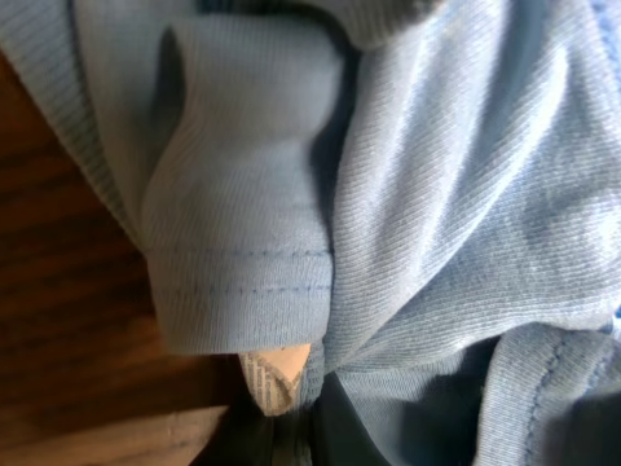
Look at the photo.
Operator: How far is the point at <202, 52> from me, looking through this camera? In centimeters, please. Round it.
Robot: 7 centimeters.
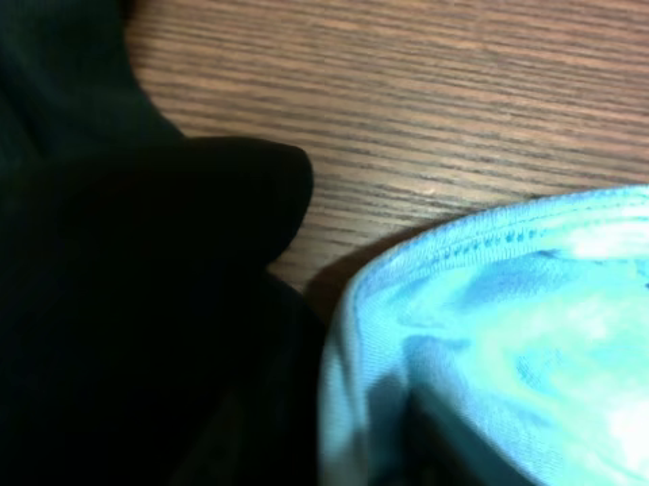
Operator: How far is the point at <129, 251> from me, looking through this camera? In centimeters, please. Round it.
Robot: 10 centimeters.
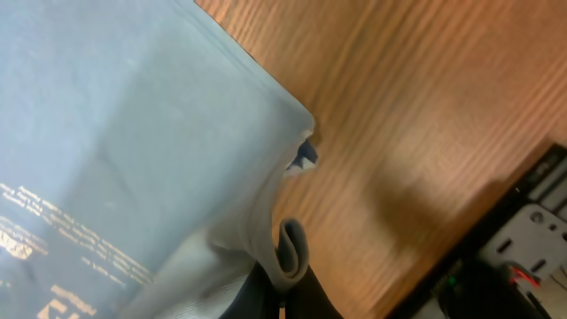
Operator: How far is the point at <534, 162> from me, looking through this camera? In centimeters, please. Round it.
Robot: 25 centimeters.
